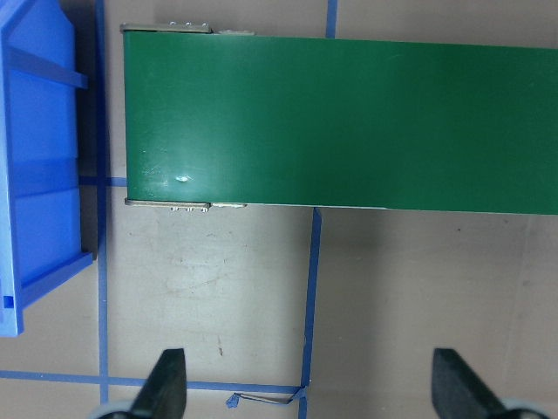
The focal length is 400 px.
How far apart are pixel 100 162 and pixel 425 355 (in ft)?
1.42

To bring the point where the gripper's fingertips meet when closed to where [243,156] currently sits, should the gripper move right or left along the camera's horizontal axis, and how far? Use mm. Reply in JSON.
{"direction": "left", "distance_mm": 47}

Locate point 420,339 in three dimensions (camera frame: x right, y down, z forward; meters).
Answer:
(0.164, 0.150, 0.474)

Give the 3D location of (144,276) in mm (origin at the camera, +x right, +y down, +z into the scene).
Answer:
(-156, 74, 461)

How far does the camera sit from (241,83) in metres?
0.36

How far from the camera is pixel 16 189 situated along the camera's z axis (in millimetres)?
325

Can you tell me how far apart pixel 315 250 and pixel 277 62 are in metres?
0.21

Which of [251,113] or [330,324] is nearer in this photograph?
[251,113]

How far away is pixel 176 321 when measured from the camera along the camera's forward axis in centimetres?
46.9

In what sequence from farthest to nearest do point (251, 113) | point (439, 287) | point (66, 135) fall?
point (439, 287)
point (66, 135)
point (251, 113)

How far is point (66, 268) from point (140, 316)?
0.352 feet

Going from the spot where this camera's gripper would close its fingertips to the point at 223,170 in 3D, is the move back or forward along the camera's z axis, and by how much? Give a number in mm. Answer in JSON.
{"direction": "forward", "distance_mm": 214}

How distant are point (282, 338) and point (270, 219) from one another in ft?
0.47

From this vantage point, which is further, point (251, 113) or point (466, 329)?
point (466, 329)

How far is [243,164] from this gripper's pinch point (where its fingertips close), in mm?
240

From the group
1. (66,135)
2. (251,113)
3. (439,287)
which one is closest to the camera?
(251,113)

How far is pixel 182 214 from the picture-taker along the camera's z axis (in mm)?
450

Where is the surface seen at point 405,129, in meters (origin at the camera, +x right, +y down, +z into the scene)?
(0.114, -0.075, 0.370)

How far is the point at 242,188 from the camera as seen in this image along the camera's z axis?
1.233ft

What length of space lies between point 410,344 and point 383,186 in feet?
0.70

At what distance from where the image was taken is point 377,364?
479 millimetres

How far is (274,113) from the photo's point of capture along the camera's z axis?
36.7 cm

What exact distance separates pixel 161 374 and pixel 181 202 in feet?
0.87

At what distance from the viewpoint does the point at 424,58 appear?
36.0 cm

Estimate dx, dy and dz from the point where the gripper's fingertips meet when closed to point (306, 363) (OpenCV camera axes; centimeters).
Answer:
(1.7, 12.3, 31.8)

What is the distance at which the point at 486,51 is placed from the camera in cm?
35.9

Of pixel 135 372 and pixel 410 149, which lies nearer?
pixel 410 149
